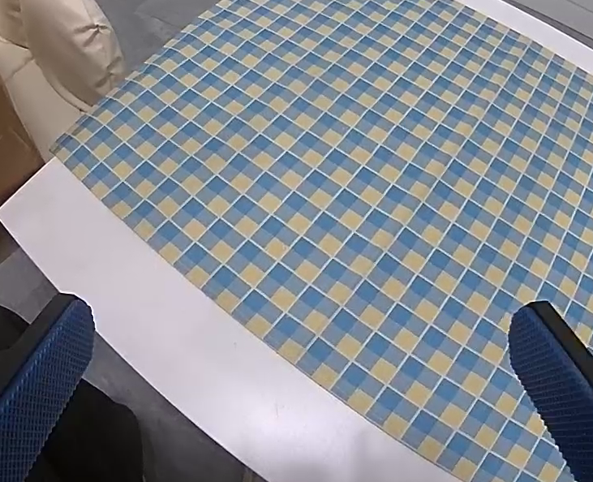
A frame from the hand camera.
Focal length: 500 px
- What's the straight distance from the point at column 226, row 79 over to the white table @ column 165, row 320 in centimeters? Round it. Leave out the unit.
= 23
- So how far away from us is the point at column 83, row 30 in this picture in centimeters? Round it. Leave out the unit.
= 42
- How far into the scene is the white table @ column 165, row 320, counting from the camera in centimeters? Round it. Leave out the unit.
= 35
